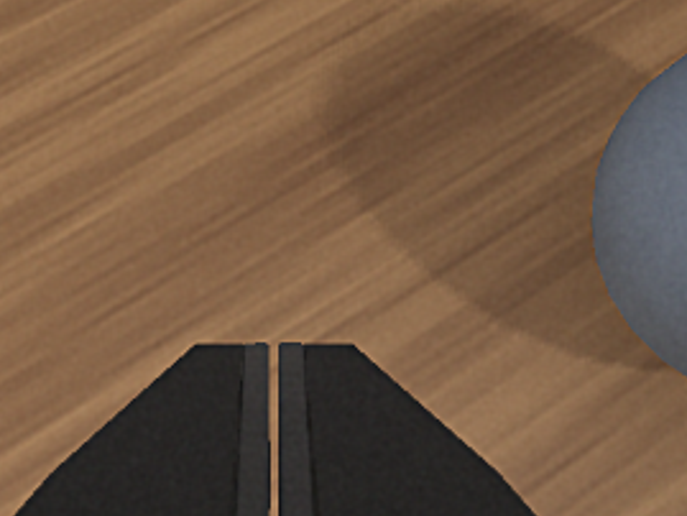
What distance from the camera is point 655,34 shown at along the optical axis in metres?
0.235

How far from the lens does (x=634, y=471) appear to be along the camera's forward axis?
202mm

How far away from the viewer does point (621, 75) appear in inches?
9.09

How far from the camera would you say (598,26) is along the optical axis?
0.770 ft

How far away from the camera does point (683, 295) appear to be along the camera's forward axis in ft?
0.568

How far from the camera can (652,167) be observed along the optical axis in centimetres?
17.5

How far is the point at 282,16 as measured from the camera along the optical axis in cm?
23.0

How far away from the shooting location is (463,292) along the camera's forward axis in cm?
21.1
